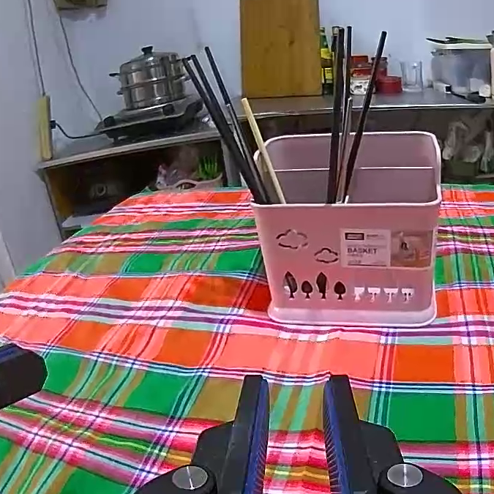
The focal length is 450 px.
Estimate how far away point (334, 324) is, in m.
0.381
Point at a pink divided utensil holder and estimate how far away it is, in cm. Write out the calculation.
Position in the image: (353, 263)
Edge pixels: (257, 229), (436, 229)
Apparent size = 436 − 257 = 179 px
Actual size ≈ 14.0 cm
Depth = focal length × actual size ÷ apparent size = 450 × 14.0 ÷ 179 = 35.2 cm
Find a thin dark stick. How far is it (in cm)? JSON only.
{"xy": [350, 170], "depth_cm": 33.2}
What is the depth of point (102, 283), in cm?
48.8
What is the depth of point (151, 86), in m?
1.442
